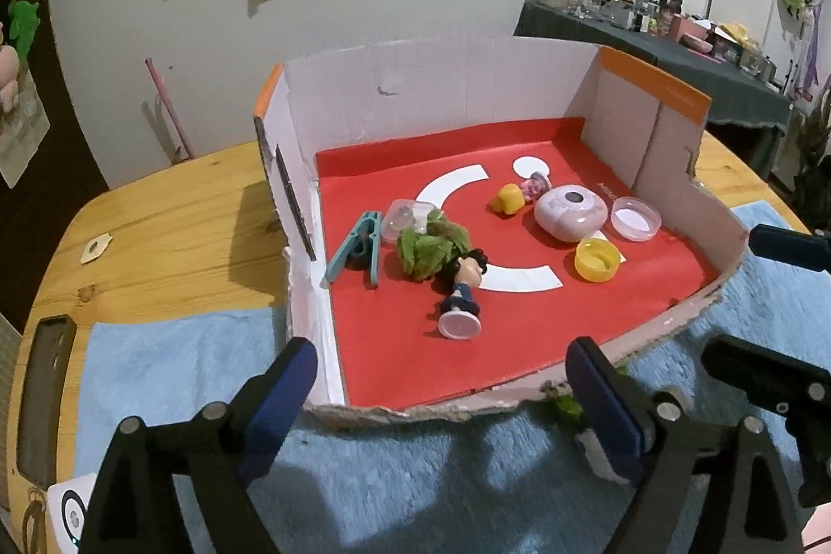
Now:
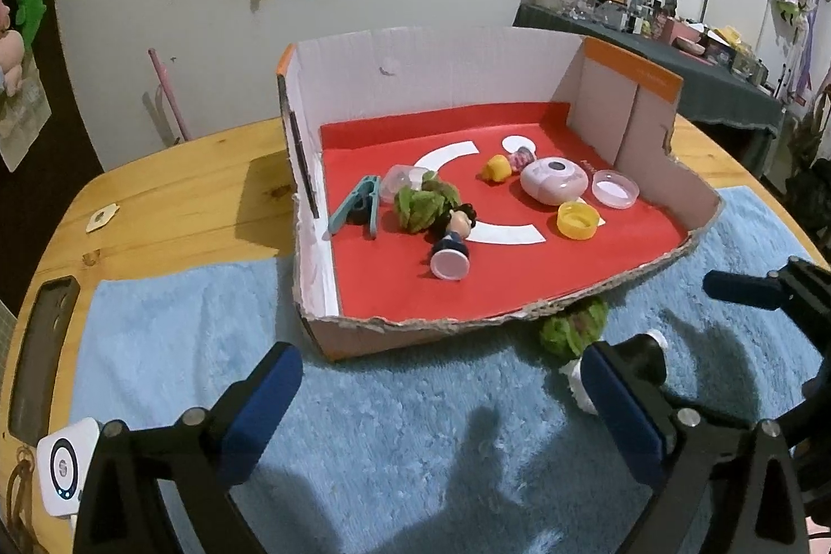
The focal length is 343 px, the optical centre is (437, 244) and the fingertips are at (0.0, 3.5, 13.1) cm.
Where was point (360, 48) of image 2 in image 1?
[356, 66]
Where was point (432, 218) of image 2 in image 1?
[439, 266]
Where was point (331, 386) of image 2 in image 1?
[335, 456]
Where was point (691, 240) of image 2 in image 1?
[719, 284]
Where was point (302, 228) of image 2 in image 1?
[294, 291]
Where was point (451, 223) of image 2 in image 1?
[460, 273]
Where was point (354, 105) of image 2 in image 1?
[352, 127]
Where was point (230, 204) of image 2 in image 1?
[224, 239]
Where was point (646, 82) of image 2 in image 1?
[670, 100]
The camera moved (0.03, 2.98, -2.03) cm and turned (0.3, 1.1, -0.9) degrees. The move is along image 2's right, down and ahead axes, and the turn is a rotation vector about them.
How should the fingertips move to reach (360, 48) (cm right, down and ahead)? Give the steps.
Same point in image 1: (356, 66)
Lens distortion: too large to triangulate
Estimated depth ≈ 24.9 cm
Right of the camera ≈ -6.5 cm
Down from the camera ≈ -16.5 cm
From the fingertips = (right, down, depth) - fingertips = (-6.5, -16.5, 24.9) - (0.0, 3.5, 13.1) = (-6.5, -20.0, 11.8) cm
Between the fingers? no
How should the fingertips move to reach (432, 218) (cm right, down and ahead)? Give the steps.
Same point in image 1: (439, 266)
Lens distortion: small
Corrected for the turn = (439, 266) rotated by (-0.3, -1.1, 0.9) degrees = (432, 268)
Disparity in y = 268 - 218 = 50 px
Pixels from centre = 268 - 244 = 24 px
Depth = (focal length · move down - pixels from centre · move ahead) / disparity = (343 · 2.98 - 24 · (-2.03)) / 50 = (1022.14 - (-48.72)) / 50 = 1070.86 / 50 = 21.4 cm
Right of the camera = (x - centre x) · depth / focal length = (432 - 437) · 21.4 / 343 = -0.3 cm
Down from the camera = (y - centre y) · depth / focal length = (218 - 244) · 21.4 / 343 = -1.6 cm
From the fingertips = (right, down, depth) - fingertips = (-0.3, -1.6, 21.4) - (0.0, 3.5, 13.1) = (-0.3, -5.1, 8.3) cm
Between the fingers? no
